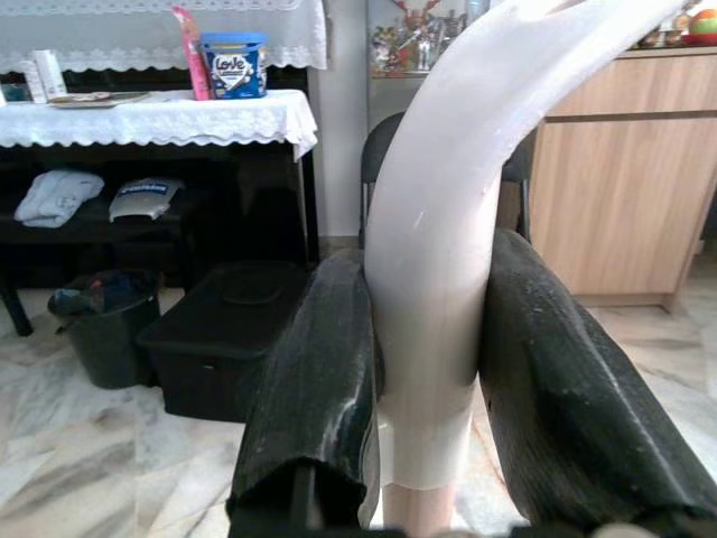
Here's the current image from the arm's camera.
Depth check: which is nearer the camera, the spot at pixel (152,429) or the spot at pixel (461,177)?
the spot at pixel (461,177)
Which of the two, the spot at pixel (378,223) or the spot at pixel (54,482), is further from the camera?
the spot at pixel (54,482)
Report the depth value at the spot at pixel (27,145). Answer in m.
1.310 m
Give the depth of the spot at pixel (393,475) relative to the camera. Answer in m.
0.104 m
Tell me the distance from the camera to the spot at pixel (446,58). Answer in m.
0.068 m
